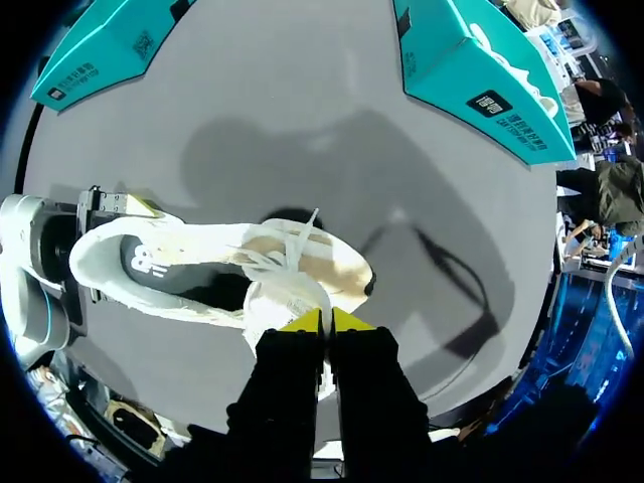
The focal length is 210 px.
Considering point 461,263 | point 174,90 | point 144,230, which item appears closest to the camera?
point 144,230

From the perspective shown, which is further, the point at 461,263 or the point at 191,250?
the point at 461,263

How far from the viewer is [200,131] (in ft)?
0.65

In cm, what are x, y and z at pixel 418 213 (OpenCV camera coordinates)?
(11.5, -2.3, 25.1)

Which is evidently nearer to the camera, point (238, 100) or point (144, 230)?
point (144, 230)

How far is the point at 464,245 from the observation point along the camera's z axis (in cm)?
27.0

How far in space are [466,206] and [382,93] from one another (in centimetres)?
20.0

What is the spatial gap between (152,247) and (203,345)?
0.468 ft

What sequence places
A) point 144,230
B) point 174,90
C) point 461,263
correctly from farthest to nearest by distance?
point 461,263, point 174,90, point 144,230

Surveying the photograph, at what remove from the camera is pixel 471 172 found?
0.27 meters

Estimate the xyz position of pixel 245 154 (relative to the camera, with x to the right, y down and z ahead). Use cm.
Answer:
(-8.9, -8.4, 21.0)

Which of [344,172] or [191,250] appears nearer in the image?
[191,250]

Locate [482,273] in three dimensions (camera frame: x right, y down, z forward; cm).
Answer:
(26.0, 6.9, 28.3)

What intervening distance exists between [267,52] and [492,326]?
60.8 centimetres

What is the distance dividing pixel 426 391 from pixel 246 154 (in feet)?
1.57

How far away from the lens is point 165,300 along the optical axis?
0.16 metres

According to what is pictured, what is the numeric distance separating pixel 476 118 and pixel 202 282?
0.43 m

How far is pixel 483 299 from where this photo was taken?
290mm

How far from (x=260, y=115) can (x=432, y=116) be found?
9.14 inches

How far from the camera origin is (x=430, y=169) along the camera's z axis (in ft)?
0.82

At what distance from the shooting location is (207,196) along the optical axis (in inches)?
8.11

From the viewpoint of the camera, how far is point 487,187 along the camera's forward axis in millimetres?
274

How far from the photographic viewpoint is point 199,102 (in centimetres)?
19.3
